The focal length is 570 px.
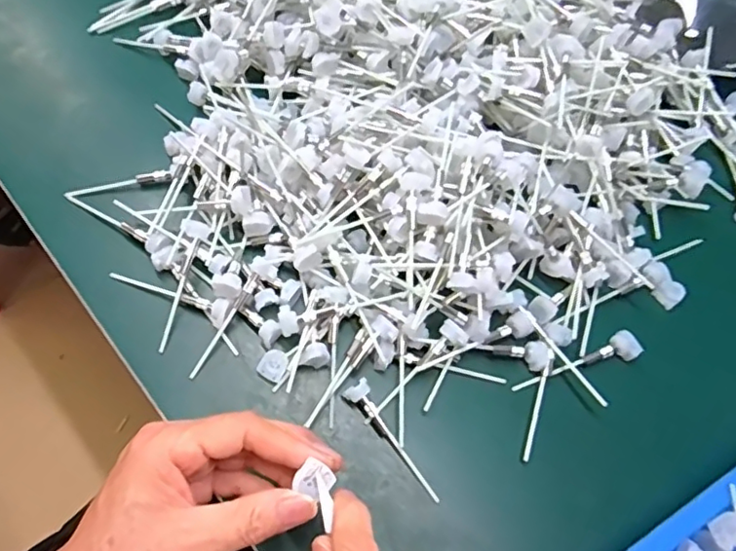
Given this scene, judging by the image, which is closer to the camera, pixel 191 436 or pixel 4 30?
pixel 191 436

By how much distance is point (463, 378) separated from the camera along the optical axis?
1.233ft

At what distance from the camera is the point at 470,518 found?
33.9 cm

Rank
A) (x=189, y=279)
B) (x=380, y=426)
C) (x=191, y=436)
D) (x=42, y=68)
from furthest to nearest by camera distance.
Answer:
1. (x=42, y=68)
2. (x=189, y=279)
3. (x=380, y=426)
4. (x=191, y=436)

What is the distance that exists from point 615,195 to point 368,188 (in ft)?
0.611

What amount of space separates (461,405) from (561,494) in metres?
0.076

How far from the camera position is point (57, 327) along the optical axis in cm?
110.0

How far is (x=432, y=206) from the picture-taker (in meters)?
0.358

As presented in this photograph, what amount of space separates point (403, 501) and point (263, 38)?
0.340 m

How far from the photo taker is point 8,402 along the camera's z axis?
1062mm

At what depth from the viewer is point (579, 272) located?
397 mm

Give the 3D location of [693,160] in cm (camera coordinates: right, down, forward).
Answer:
(24.9, -8.9, 45.6)

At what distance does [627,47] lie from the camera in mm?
459

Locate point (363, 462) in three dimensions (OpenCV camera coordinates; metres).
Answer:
(-0.003, 0.113, 0.345)

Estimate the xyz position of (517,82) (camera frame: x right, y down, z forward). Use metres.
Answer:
(0.108, -0.141, 0.424)

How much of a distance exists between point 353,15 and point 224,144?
0.435 ft

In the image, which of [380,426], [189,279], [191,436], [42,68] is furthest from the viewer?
[42,68]

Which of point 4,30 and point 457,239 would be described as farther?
point 4,30

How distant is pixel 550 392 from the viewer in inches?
14.67

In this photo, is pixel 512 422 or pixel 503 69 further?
pixel 503 69

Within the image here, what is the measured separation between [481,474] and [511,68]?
0.284 m

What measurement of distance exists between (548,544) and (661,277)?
0.196 metres

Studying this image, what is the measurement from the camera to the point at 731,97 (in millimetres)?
490
